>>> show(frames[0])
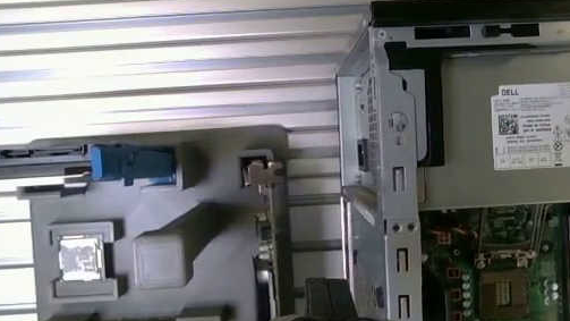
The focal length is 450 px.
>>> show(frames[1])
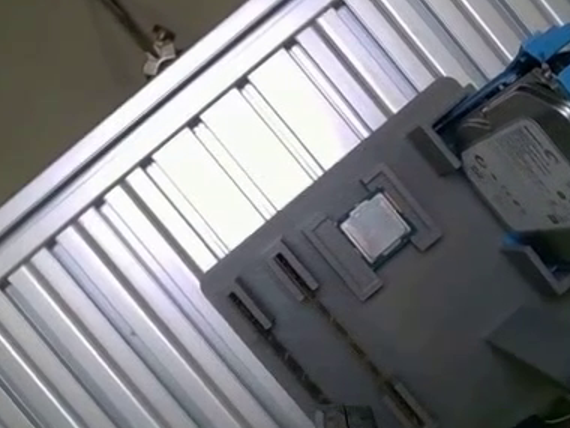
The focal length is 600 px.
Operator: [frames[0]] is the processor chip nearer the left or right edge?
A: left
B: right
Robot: A
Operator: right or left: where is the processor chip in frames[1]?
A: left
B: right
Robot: B
